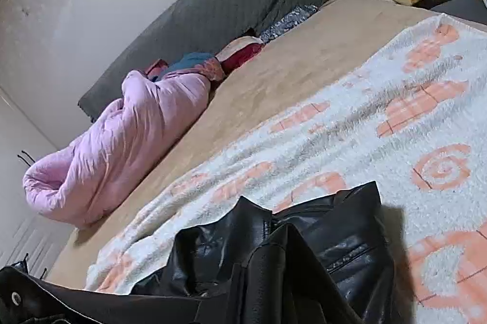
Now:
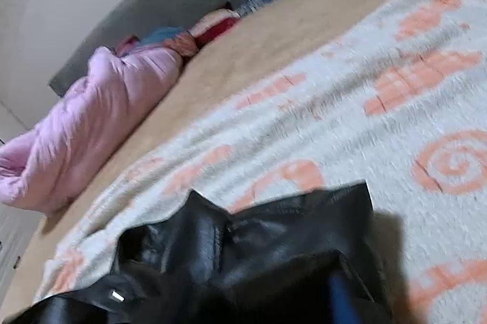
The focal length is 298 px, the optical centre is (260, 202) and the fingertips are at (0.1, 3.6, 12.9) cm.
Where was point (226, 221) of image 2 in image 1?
[272, 219]
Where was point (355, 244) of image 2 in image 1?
[368, 222]
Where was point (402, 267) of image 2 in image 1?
[403, 239]
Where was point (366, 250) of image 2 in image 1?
[377, 225]
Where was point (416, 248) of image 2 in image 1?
[412, 227]
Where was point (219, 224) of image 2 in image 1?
[267, 220]
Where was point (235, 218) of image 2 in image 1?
[278, 216]
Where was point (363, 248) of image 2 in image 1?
[375, 224]
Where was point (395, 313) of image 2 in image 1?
[398, 270]
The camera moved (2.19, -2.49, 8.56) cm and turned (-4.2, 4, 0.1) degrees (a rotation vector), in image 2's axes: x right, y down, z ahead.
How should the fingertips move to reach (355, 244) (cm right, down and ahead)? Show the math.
Match in image 1: (368, 222)
Lens distortion: small
With the camera's turn undone = (368, 222) rotated by (4.2, -4, -0.1) degrees = (345, 200)
Disparity in y = 200 - 244 = -44 px
Pixels from centre = 200 - 202 = -2 px
Depth = (focal length * move down - pixels from centre * move ahead) / disparity = (298 * (-2.49) - (-2) * 8.56) / (-44) = (-742.02 - (-17.12)) / (-44) = -724.9 / (-44) = 16.5 cm
Right of the camera ~ 5.5 cm
Down from the camera ~ 2.5 cm
From the fingertips = (right, down, depth) - fingertips = (5.5, 2.5, 16.5) - (0.1, 3.6, 12.9) = (5.4, -1.1, 3.6) cm
Between the fingers? no
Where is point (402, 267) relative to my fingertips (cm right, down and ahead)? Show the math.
Match in image 1: (403, 239)
Lens distortion: large, but it mostly cancels out here
With the camera's turn undone = (403, 239) rotated by (4.2, -4, -0.1) degrees = (377, 216)
Disparity in y = 216 - 267 = -51 px
Pixels from centre = 216 - 202 = 14 px
Depth = (focal length * move down - pixels from centre * move ahead) / disparity = (298 * (-2.49) - 14 * 8.56) / (-51) = (-742.02 - 119.84) / (-51) = -861.86 / (-51) = 16.9 cm
Right of the camera ~ 9.0 cm
Down from the camera ~ 4.1 cm
From the fingertips = (right, down, depth) - fingertips = (9.0, 4.1, 16.9) - (0.1, 3.6, 12.9) = (8.9, 0.5, 4.0) cm
Between the fingers? no
